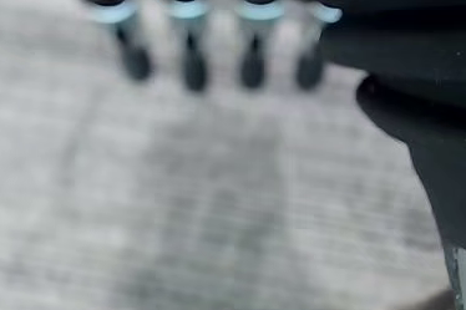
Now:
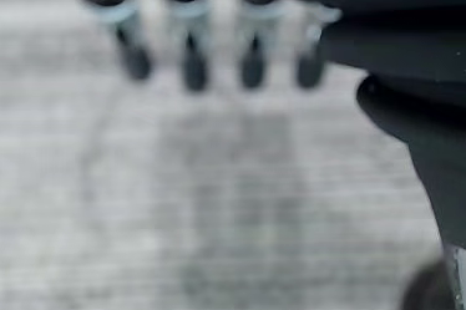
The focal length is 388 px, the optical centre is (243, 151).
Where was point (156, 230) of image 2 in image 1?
[125, 229]
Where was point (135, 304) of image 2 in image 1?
[89, 296]
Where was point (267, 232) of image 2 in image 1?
[230, 254]
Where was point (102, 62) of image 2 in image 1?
[112, 57]
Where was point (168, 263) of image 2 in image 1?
[130, 263]
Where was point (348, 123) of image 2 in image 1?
[331, 166]
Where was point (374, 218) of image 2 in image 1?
[335, 263]
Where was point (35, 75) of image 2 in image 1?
[47, 56]
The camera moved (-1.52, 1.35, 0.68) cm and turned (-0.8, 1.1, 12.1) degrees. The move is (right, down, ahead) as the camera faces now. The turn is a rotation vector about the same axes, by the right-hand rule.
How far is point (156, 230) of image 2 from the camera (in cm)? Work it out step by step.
Match in image 1: (125, 229)
Lens distortion: small
Corrected for the turn = (125, 229) rotated by (0.8, -1.1, -12.1) degrees = (136, 248)
Disparity in x = 136 - 156 = -20 px
Pixels from centre = 136 - 243 = -107 px
Depth = (focal length · move right - pixels from centre · move ahead) / disparity = (388 · (-1.52) - (-107) · 0.68) / (-20) = (-589.76 - (-72.76)) / (-20) = -517 / (-20) = 25.9 cm
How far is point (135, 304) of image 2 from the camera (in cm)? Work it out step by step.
Match in image 1: (89, 296)
Lens distortion: small
Corrected for the turn = (89, 296) rotated by (0.8, -1.1, -12.1) degrees = (115, 321)
Disparity in x = 115 - 135 = -20 px
Pixels from centre = 115 - 243 = -128 px
Depth = (focal length · move right - pixels from centre · move ahead) / disparity = (388 · (-1.52) - (-128) · 0.68) / (-20) = (-589.76 - (-87.04)) / (-20) = -502.72 / (-20) = 25.1 cm
